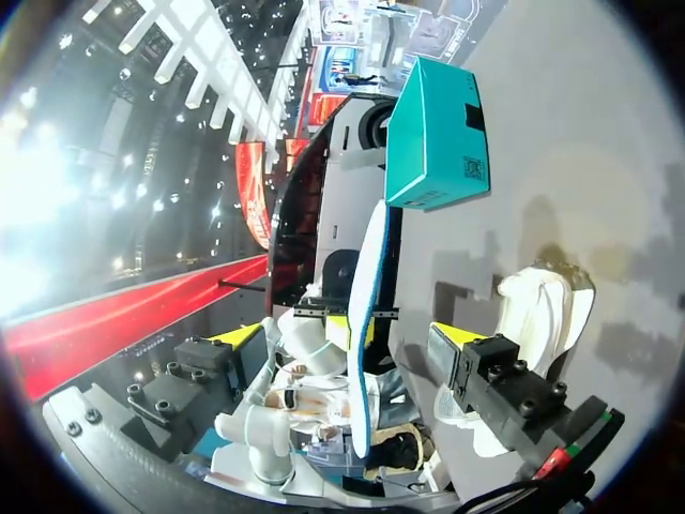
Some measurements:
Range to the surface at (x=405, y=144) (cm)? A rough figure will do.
Estimated at 72 centimeters.
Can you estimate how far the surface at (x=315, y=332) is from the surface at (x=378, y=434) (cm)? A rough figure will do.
I'd say 198 centimeters.
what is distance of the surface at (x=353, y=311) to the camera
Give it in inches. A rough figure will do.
It's about 8 inches away.
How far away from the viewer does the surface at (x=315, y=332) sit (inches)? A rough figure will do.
It's about 16 inches away.
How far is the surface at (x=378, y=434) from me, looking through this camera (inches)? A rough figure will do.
61 inches.
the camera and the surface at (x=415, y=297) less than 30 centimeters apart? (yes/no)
No
